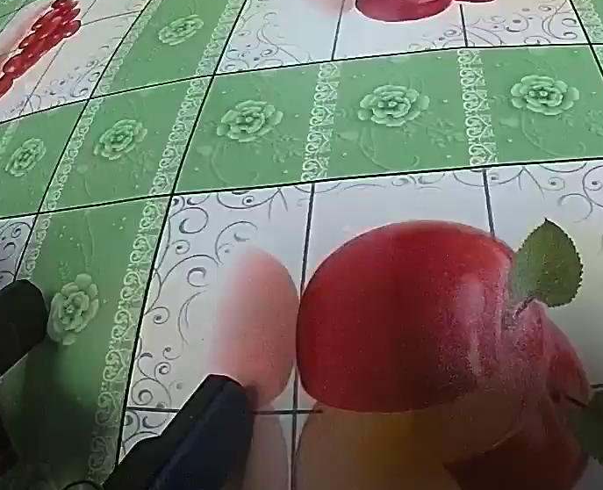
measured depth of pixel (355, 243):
14.2 centimetres.
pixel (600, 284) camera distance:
11.5 centimetres.
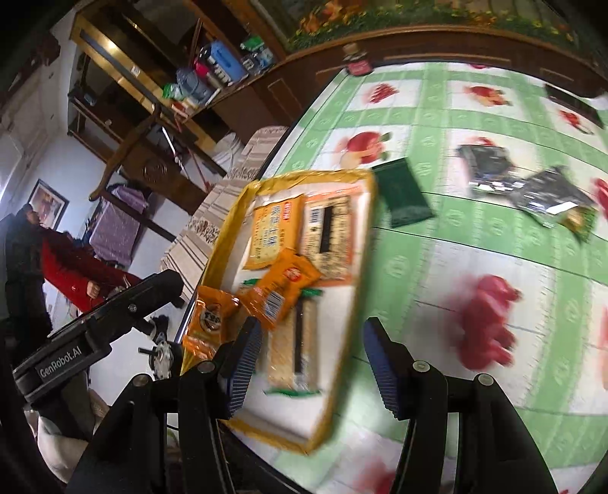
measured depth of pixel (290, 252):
25.3 centimetres.
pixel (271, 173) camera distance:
37.0 centimetres.
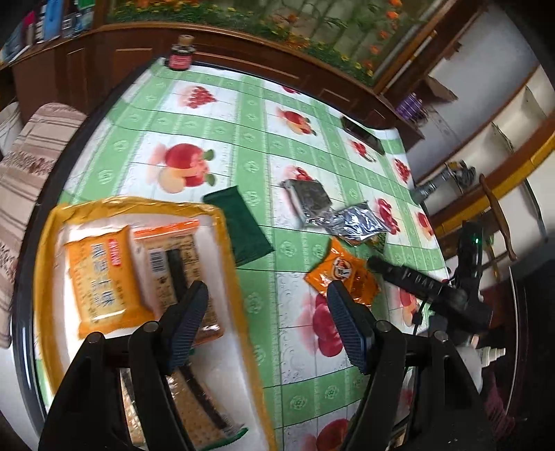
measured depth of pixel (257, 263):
24.6 centimetres.
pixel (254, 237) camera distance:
25.4 centimetres.
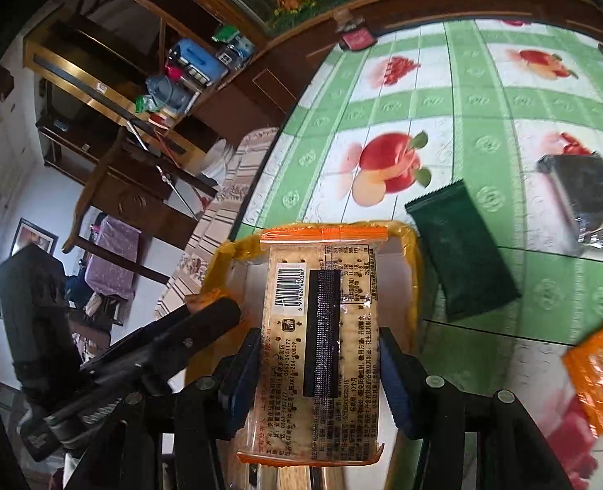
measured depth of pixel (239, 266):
25.0 centimetres.
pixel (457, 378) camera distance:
11.9 centimetres.
